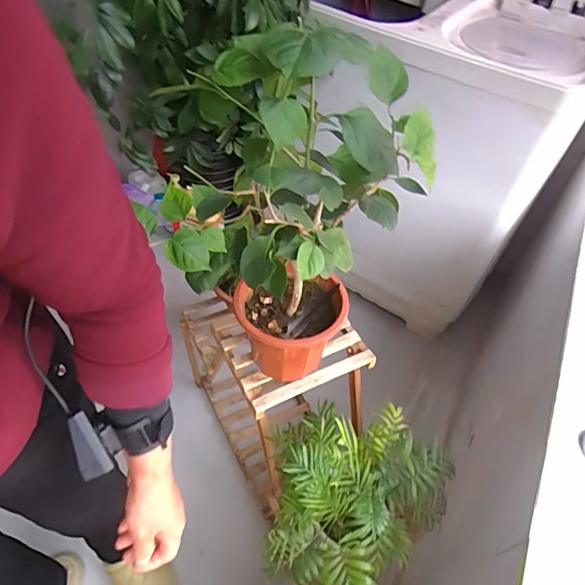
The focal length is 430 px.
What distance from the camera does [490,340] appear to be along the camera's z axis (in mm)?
1523

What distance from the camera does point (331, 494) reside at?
671 millimetres

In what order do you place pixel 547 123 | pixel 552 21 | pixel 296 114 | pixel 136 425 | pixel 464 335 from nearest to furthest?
pixel 136 425 → pixel 296 114 → pixel 547 123 → pixel 552 21 → pixel 464 335

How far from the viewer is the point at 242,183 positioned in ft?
1.928

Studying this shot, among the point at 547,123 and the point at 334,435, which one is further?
the point at 547,123

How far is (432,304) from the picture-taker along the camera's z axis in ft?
4.343

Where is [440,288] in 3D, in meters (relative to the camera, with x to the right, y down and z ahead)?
(0.438, -0.012, 1.280)

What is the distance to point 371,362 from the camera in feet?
2.729

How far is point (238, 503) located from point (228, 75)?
1.040m

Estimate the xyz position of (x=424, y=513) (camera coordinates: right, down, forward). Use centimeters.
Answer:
(21.3, 35.6, 69.8)

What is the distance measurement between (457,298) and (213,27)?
954 millimetres

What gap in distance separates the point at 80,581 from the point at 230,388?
0.574 metres

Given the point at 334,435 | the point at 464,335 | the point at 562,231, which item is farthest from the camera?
the point at 464,335

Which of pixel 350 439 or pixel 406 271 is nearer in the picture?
pixel 350 439

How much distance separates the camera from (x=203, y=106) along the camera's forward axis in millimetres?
1046

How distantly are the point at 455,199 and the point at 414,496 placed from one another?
72.7 centimetres

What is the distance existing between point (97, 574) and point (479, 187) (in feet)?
4.203

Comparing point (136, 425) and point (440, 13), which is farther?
point (440, 13)

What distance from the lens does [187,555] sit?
107.1cm

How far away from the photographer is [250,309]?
74.7cm

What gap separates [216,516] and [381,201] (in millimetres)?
947

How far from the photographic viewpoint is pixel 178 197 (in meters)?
0.535

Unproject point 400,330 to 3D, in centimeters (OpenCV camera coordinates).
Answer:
(39.7, 14.1, 159.2)
